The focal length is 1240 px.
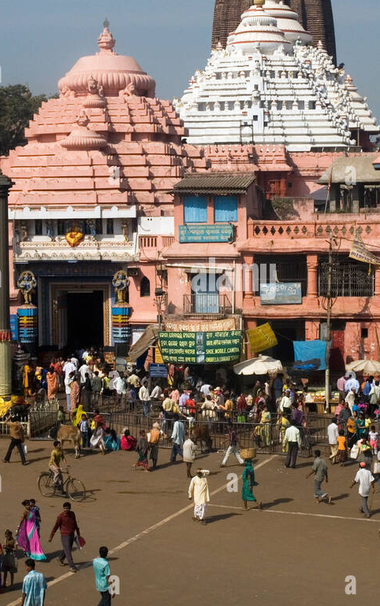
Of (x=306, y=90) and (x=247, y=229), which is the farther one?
(x=306, y=90)

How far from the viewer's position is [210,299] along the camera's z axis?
3513 cm

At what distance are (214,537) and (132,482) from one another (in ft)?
13.9

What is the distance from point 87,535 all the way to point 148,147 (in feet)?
86.2

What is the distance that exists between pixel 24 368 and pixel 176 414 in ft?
21.9

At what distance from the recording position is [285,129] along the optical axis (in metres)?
63.0

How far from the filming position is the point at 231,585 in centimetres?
1862

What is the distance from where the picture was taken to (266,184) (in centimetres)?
5803

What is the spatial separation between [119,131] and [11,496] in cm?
2475

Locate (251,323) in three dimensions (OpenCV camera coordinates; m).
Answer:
(1.69, 0.56, 34.33)

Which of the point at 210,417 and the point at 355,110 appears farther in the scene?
the point at 355,110

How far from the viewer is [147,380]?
3176cm

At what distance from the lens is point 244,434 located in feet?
92.3

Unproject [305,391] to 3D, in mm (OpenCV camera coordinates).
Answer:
(2983, 2291, 31956)

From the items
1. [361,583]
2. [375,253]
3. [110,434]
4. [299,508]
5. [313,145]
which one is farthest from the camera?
[313,145]

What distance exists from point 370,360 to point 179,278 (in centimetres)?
656

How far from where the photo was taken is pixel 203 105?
6675 cm

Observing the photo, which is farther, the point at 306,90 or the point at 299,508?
the point at 306,90

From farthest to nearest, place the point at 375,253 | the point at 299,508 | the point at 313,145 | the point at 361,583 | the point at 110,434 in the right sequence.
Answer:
the point at 313,145 → the point at 375,253 → the point at 110,434 → the point at 299,508 → the point at 361,583

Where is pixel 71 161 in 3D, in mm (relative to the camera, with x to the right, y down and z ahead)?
(-3998, -4774, 42093)

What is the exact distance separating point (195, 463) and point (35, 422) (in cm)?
453

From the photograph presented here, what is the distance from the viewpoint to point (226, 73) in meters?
67.1

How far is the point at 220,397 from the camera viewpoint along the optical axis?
30.4 metres
